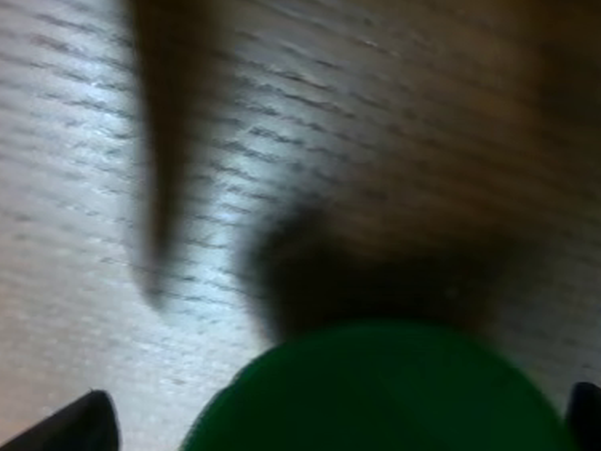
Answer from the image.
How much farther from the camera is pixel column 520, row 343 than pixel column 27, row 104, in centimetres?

Approximately 2.6 cm

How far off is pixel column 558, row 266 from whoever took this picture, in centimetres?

Approximately 9.1 cm

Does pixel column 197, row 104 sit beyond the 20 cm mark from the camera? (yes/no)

No

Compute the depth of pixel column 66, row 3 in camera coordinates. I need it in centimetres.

Approximately 7.0 cm

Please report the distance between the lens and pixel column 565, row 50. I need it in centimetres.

Approximately 6.8 cm

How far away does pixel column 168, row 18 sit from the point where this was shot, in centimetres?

Approximately 7.0 cm

